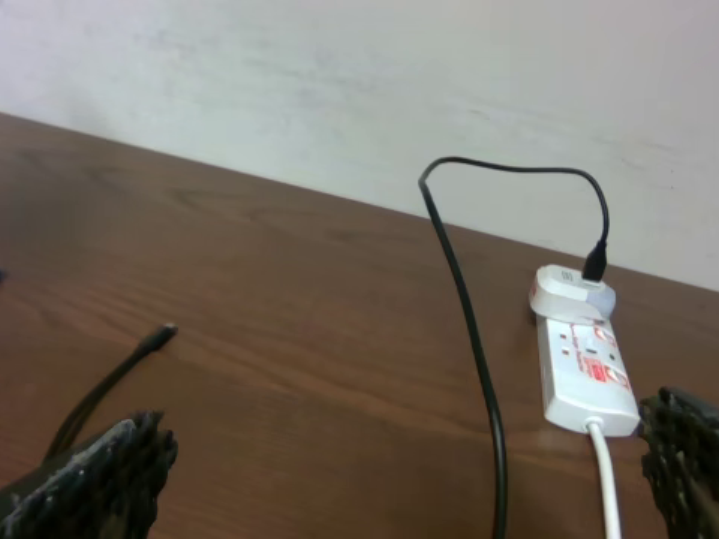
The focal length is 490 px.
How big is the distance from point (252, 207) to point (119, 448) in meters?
0.51

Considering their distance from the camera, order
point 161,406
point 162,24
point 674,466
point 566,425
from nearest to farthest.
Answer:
point 674,466 < point 161,406 < point 566,425 < point 162,24

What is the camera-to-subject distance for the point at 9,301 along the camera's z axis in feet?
1.22

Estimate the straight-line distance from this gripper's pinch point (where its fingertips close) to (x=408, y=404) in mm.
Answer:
251

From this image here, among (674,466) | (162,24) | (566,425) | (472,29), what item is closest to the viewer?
(674,466)

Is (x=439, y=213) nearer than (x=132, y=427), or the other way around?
(x=132, y=427)

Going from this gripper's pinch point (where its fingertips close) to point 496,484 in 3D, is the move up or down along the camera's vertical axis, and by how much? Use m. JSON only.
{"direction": "down", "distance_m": 0.096}

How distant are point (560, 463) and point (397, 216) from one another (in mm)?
369

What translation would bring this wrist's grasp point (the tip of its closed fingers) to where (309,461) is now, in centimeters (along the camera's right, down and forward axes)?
(-3.5, 7.8, 19.3)

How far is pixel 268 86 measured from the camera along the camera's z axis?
1.948 feet

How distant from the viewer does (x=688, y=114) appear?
502 mm

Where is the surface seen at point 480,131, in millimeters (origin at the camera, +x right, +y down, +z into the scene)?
(141, -161, 557)

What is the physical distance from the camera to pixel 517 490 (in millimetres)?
287

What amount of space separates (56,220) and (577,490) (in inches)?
19.69

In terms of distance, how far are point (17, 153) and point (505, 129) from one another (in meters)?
0.58

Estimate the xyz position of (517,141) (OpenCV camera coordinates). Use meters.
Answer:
(0.184, -0.149, 0.553)

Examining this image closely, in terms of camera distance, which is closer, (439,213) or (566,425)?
(566,425)

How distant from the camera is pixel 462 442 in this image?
1.029 ft

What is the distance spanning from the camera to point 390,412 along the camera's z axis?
0.33 m

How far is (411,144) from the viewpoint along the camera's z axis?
1.911 feet

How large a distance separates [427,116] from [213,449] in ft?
1.41

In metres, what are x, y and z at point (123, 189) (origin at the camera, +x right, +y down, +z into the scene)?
(-0.264, -0.090, 0.560)

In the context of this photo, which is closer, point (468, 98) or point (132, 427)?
point (132, 427)

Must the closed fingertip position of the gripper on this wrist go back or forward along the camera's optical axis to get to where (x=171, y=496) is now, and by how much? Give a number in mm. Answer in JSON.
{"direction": "forward", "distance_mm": 165}

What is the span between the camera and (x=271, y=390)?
0.33m

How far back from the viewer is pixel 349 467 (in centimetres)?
28.8

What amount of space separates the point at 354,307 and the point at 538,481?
0.20 metres
